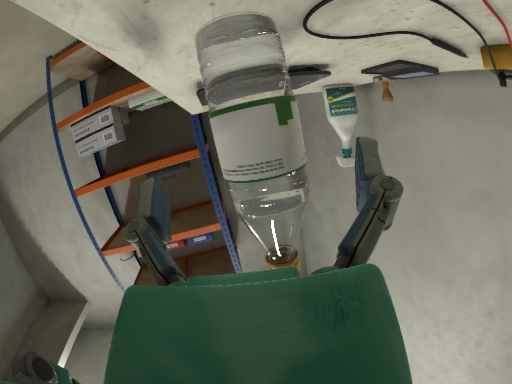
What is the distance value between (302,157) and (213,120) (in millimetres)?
65

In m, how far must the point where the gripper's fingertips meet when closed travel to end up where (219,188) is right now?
1.44

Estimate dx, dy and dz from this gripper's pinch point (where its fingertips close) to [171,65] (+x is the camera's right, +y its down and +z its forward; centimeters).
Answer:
(-8.0, -10.8, 3.5)

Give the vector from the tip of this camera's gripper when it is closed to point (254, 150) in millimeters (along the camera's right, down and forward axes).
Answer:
(0, -11, -4)

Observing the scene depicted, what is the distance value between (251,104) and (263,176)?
4.4 cm

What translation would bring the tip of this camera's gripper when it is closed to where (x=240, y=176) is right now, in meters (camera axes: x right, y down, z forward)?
(-0.009, 0.004, 0.006)

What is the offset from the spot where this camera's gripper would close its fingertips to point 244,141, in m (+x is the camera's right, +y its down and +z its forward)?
(-0.006, -0.017, -0.005)

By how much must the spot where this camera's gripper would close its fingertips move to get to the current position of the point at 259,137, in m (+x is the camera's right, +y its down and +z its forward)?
(0.003, -0.019, -0.007)

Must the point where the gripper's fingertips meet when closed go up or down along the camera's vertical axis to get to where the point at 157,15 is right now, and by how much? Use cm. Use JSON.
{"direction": "up", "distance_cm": 8.3}

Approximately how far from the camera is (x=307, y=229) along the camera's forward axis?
167.1 cm

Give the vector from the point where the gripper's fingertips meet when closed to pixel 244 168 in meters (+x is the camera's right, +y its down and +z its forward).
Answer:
(-0.006, -0.001, 0.002)

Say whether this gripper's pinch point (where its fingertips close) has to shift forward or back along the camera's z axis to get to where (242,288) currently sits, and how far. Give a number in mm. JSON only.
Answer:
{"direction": "back", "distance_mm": 83}

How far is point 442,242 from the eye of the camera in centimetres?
41.8

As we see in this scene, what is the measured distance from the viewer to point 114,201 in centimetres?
138.9

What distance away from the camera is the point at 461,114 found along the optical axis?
0.930ft

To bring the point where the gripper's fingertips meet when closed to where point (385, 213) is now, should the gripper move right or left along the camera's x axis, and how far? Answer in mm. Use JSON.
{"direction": "right", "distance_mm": 54}

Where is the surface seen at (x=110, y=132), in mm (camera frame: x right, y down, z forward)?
(-787, -322, 895)

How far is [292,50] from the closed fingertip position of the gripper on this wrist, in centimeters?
16.7

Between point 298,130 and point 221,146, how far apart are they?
0.05m

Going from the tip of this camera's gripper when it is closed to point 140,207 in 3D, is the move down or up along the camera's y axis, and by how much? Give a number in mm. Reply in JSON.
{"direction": "down", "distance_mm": 22}
